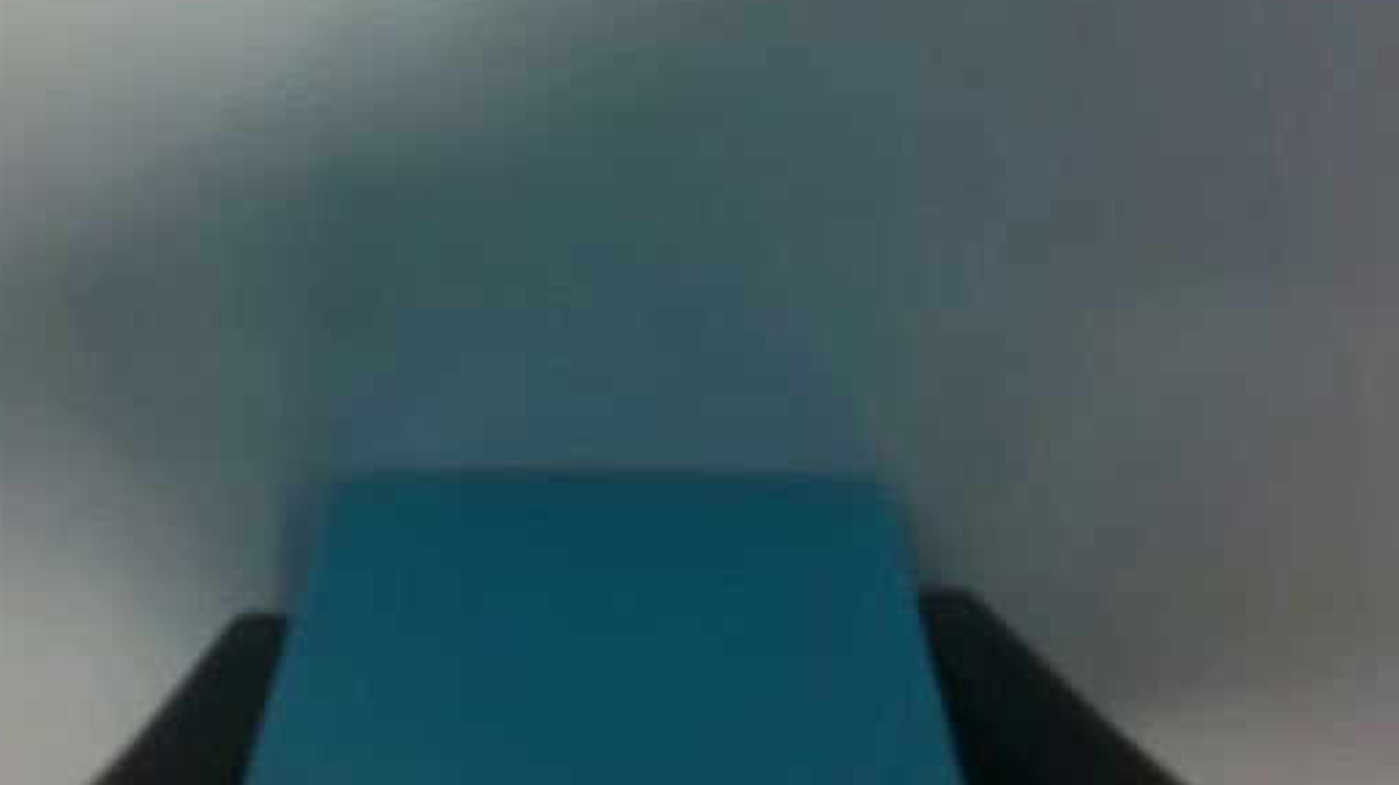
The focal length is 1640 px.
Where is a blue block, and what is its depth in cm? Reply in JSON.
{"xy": [584, 699], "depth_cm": 9.8}
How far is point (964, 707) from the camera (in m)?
0.099
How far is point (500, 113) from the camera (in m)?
0.105
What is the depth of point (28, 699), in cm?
12.9
